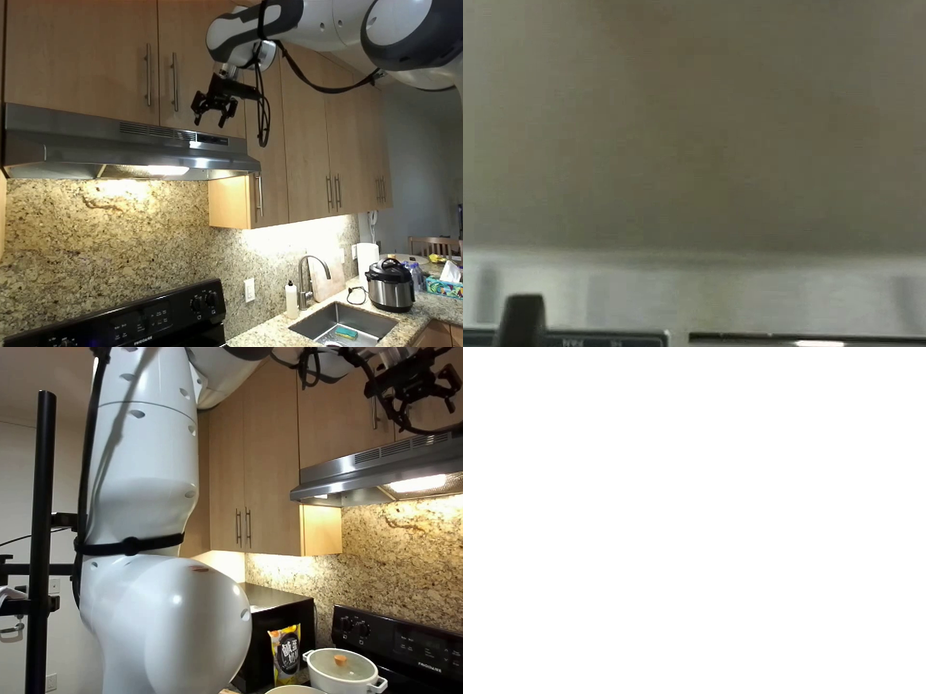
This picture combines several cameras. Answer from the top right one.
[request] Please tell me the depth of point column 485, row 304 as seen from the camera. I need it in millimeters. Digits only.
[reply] 258
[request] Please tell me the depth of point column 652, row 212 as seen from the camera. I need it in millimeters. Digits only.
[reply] 257
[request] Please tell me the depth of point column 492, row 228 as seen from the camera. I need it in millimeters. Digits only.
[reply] 259
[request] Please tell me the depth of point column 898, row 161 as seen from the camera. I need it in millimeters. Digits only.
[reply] 249
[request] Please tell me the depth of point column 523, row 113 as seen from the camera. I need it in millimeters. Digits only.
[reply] 232
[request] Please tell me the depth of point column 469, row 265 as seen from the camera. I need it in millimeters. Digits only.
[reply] 265
